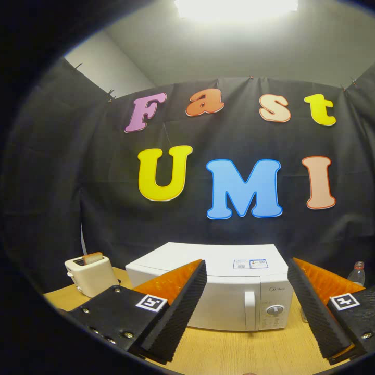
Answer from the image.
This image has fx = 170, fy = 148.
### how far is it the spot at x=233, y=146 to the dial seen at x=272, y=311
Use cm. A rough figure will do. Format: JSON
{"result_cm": 76}

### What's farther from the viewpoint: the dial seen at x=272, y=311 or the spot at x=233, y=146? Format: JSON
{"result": "spot at x=233, y=146"}

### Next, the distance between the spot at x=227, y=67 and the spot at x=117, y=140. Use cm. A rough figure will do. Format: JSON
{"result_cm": 183}

